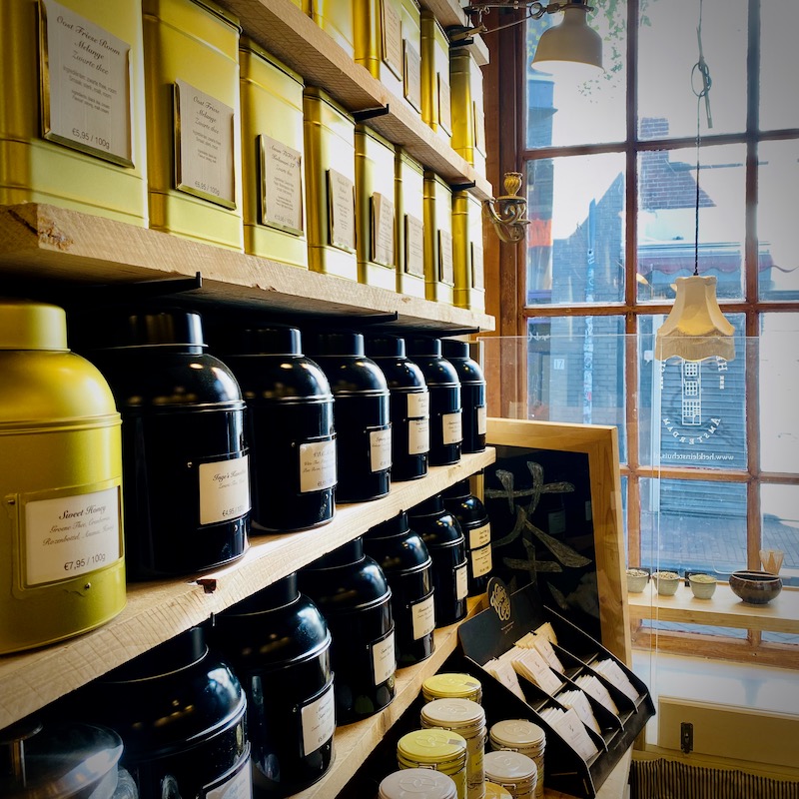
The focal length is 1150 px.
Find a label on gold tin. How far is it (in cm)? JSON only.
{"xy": [204, 146], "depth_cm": 127.1}
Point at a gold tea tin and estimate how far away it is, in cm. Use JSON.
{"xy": [273, 157], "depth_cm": 140.7}
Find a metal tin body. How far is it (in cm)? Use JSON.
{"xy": [175, 441], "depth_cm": 122.9}
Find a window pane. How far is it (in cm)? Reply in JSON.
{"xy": [680, 219], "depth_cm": 333.6}
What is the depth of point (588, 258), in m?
3.44
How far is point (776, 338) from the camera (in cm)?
287.6
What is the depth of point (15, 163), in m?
1.07
